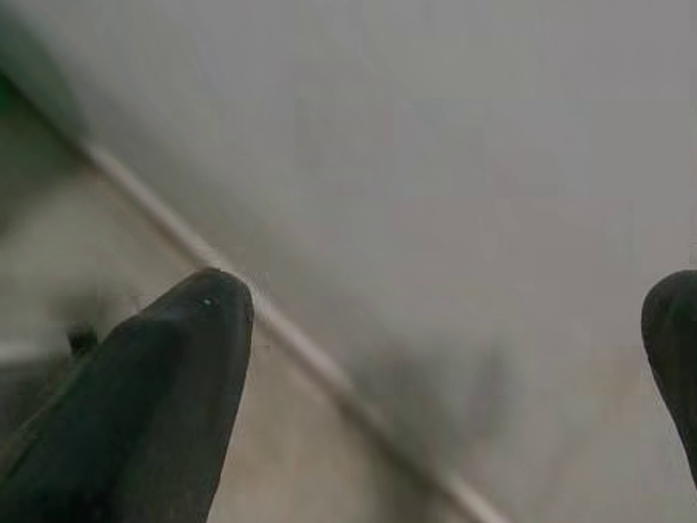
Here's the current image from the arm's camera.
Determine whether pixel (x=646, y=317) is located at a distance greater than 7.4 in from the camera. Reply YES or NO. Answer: NO.
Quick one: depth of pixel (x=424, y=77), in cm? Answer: The camera is 24.2 cm from pixel (x=424, y=77).
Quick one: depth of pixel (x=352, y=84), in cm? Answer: The depth is 28.2 cm.
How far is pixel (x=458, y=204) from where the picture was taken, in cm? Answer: The camera is 28.0 cm from pixel (x=458, y=204).
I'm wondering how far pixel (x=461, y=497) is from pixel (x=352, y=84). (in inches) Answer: ~19.4 in
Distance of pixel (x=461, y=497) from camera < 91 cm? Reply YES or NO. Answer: YES.
